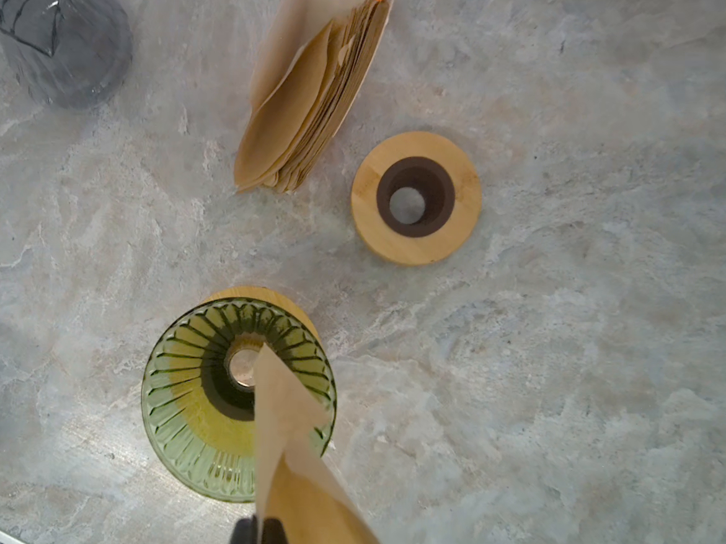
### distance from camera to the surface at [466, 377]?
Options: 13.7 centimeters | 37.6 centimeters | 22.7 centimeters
37.6 centimeters

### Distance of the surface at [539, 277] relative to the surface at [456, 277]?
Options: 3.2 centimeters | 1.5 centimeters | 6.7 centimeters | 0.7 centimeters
6.7 centimeters

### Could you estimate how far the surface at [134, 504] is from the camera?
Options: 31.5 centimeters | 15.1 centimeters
31.5 centimeters

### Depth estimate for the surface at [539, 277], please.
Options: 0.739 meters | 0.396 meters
0.396 meters

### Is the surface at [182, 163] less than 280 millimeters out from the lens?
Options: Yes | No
No

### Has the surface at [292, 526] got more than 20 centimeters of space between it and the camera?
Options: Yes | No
No

